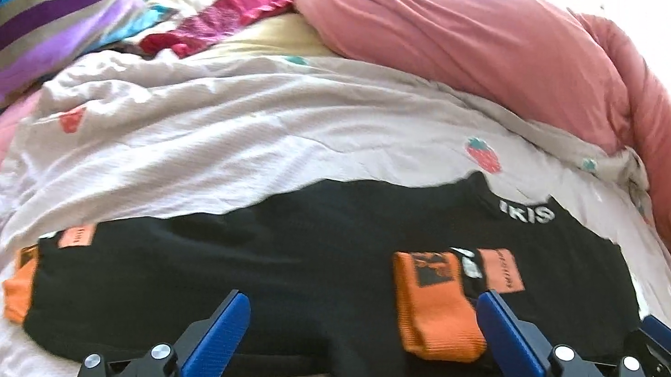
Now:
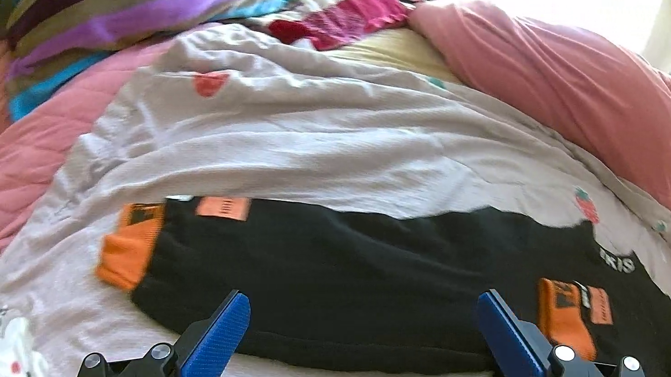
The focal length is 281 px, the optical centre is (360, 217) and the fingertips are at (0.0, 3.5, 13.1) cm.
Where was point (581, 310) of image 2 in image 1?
[463, 282]
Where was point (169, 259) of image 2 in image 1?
[43, 292]
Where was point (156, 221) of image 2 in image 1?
[34, 260]
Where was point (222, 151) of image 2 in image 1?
[77, 183]
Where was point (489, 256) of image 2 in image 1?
[314, 236]
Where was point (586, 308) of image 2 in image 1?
[471, 278]
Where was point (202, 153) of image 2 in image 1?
[63, 189]
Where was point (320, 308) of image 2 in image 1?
[137, 318]
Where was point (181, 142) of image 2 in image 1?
[50, 183]
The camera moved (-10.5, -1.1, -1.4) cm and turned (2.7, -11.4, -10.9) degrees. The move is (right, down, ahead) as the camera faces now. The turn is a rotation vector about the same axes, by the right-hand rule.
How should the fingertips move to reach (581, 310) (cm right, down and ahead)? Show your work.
Match in image 1: (463, 282)
Lens distortion: too large to triangulate
Depth by eye: about 19.7 cm
Right of the camera: about 21.2 cm
Down from the camera: about 8.9 cm
From the fingertips = (right, down, depth) - fingertips = (21.2, 8.9, 19.7) - (0.0, 3.5, 13.1) = (21.2, 5.4, 6.6) cm
Would the fingertips close on that exact spot? no
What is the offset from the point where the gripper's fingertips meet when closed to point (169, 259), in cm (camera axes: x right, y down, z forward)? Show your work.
Match in image 1: (43, 292)
Lens distortion: too large to triangulate
Depth by eye: about 16.8 cm
Right of the camera: about -13.9 cm
Down from the camera: about 3.1 cm
From the fingertips = (right, down, depth) - fingertips = (-13.9, 3.1, 16.8) - (0.0, 3.5, 13.1) = (-13.9, -0.4, 3.7) cm
Would the fingertips close on that exact spot? no
